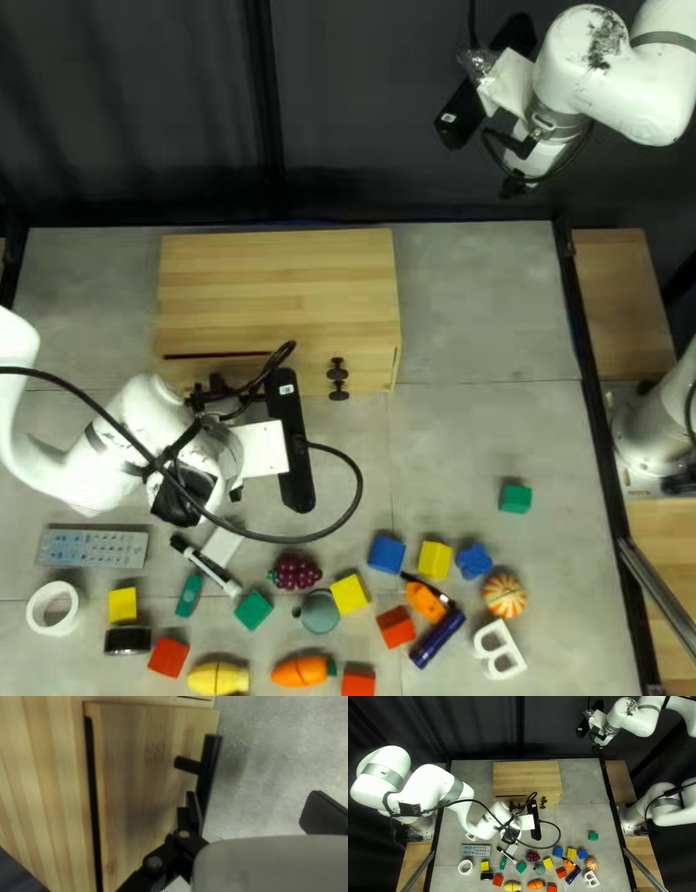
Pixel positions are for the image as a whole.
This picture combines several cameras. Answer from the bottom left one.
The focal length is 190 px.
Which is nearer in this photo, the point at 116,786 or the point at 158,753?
the point at 116,786

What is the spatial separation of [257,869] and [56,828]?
0.116 metres

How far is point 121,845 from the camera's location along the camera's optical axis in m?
0.128

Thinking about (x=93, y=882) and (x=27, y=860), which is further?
(x=27, y=860)

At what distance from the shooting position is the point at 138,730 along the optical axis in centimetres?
10.5

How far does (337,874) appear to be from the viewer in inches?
2.76

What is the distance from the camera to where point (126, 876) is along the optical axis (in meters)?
0.148

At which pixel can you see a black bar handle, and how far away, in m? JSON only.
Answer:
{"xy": [210, 758], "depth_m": 0.132}

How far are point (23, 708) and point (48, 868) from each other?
0.394 feet

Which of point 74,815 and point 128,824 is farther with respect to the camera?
point 128,824

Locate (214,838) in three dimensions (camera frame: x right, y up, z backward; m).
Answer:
(0.055, -0.053, -0.260)

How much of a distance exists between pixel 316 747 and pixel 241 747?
6.5 centimetres

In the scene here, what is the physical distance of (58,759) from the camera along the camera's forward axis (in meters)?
0.095

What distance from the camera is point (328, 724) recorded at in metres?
0.163

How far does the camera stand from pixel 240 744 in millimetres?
205

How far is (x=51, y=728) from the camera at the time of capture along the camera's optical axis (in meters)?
0.090

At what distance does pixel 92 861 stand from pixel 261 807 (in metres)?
0.177

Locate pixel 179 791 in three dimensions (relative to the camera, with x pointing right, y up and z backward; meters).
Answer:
(0.006, 0.005, -0.171)
